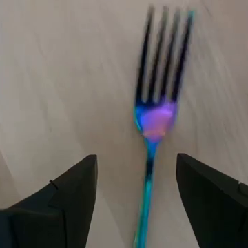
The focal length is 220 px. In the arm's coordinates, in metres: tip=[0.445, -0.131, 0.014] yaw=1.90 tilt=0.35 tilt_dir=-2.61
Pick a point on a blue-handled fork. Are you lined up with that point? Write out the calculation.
Blue-handled fork: at (149, 124)
Where the gripper would land: (136, 157)
Offset right in the image ~ 0.007 m
Offset up in the image ~ 0.019 m
Image right, in the arm's axes = (cos(yaw), sin(yaw)) = (cos(1.90), sin(1.90)) = (-0.323, 0.946)
Image up, in the arm's axes = (-sin(yaw), cos(yaw)) = (-0.946, -0.323)
Move = offset right * image right + offset up * image up = 0.007 * (-0.323, 0.946) + 0.019 * (-0.946, -0.323) = (-0.020, 0.000) m
Goal = tip + move = (0.445, -0.131) + (-0.020, 0.000) = (0.425, -0.131) m
Distance to move = sqrt((-0.020)**2 + 0.000**2) = 0.02000 m
Lined up (within 0.02 m)? 0.02000 >= 0.02, so no
